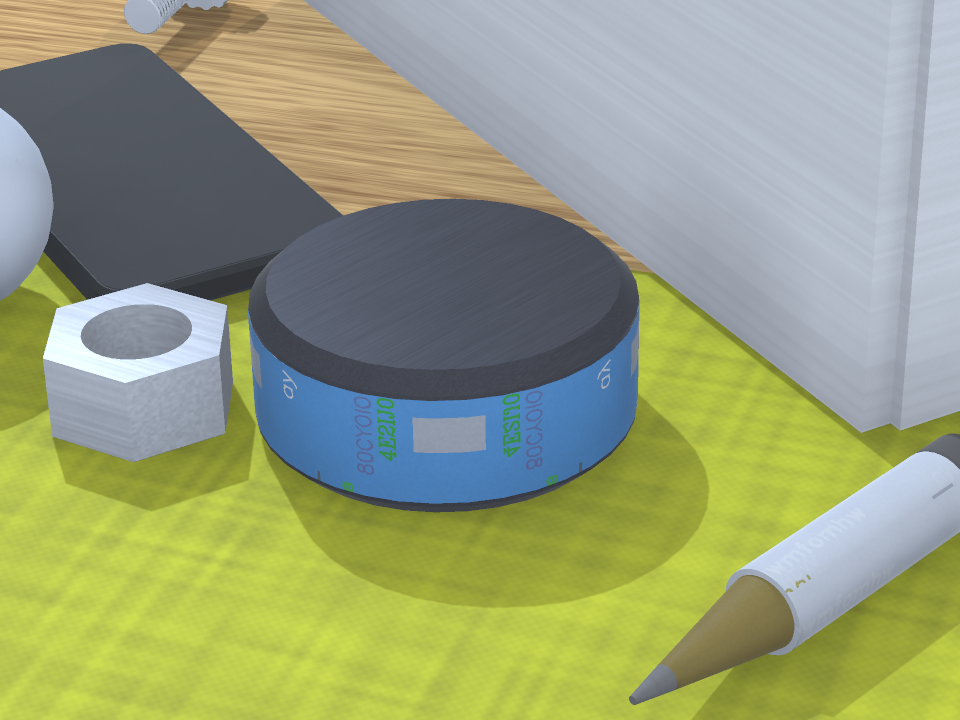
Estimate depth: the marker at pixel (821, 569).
48.4 centimeters.

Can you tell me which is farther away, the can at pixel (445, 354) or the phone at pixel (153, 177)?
The phone.

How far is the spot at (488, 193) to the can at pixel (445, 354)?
14.2 centimeters.

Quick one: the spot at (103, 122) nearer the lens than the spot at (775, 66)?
No.

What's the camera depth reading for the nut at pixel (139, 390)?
54.3 centimeters.

